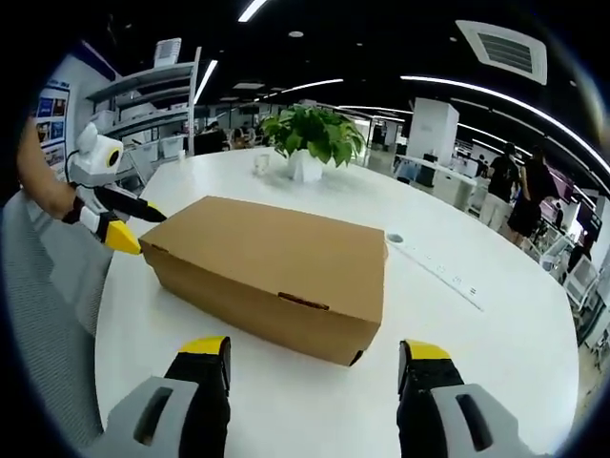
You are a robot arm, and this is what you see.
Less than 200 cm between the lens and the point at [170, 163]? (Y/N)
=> Y.
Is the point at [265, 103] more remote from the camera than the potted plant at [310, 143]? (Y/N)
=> Y.
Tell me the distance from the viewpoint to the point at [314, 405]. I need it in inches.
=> Approx. 5.8 in.
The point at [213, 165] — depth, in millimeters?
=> Approx. 975 mm.
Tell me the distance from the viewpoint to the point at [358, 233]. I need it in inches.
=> Approx. 9.6 in.
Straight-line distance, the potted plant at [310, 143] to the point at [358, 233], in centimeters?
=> Approx. 46.4 cm.
